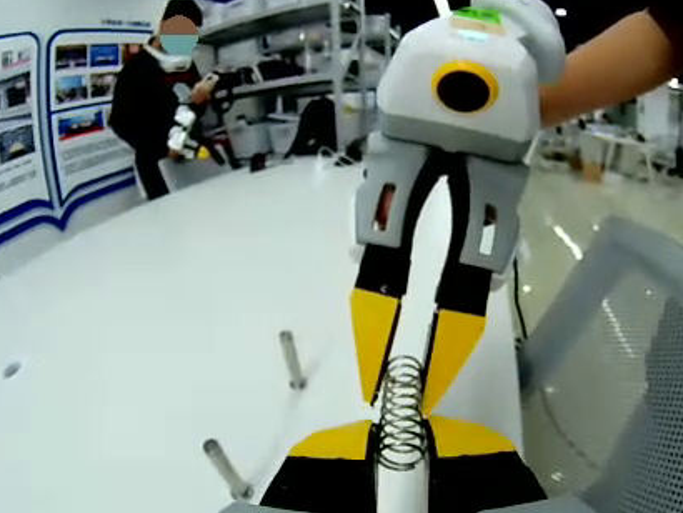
- Is point (638,505) less than 5 centimetres away from where the picture was taken?
- No.
- Say the depth of point (307,230).
- Maybe 71.2 centimetres.
- hey which is further back, point (230,343) or point (132,174)
- Point (132,174) is further.
- Could you check if point (617,145) is closer to the camera than 800 centimetres?
- Yes.
- 200 centimetres — is point (587,225) closer than that to the camera?
- No.
